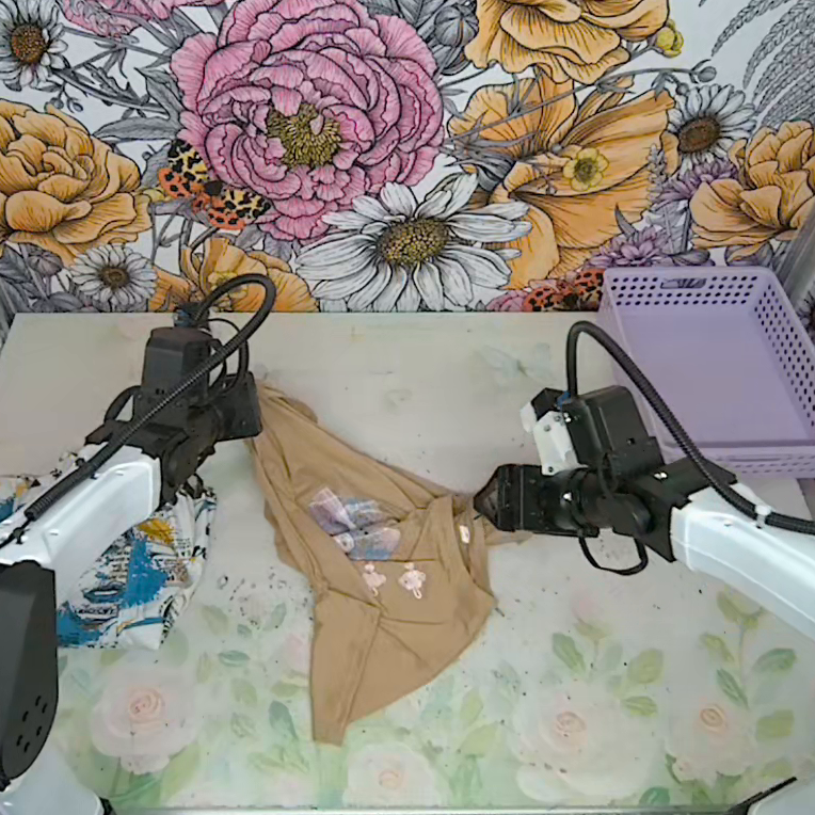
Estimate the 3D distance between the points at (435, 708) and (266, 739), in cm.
18.3
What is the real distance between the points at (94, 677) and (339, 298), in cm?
64.5
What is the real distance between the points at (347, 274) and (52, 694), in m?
0.819
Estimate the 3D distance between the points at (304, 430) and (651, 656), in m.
0.471
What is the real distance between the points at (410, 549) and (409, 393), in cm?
26.3
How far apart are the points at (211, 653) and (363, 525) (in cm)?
23.0
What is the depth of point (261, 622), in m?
0.927
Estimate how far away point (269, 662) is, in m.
0.901
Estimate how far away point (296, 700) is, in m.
0.871
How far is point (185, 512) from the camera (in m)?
0.986
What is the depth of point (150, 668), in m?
0.889
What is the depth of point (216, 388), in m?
0.786
